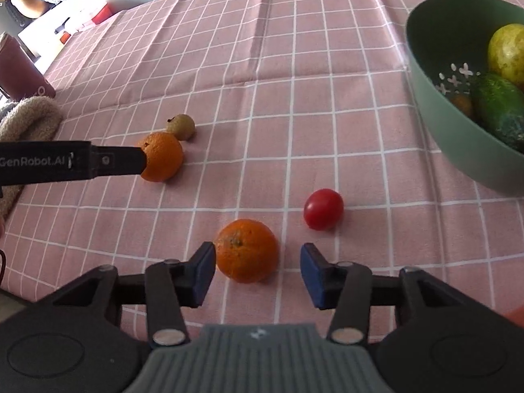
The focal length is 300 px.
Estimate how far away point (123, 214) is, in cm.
26.9
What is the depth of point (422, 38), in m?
0.209
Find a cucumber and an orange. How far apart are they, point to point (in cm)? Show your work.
Cucumber: at (501, 106), depth ≈ 12.7 cm
Orange: at (246, 245), depth ≈ 18.6 cm
Difference across the image ≈ 16.5 cm
Depth difference = 18.6 - 12.7 = 5.9 cm
Distance = √(difference across the image² + depth difference²) = √(16.5² + 5.9²) = 17.5 cm
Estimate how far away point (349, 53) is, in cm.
29.8
